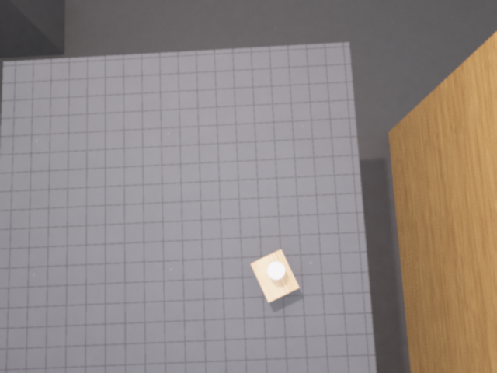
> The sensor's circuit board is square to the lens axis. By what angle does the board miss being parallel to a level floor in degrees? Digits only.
8
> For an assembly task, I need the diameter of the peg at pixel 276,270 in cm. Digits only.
3.2
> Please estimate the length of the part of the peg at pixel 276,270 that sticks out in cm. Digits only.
3.3
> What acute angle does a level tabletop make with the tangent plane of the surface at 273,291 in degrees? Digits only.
0
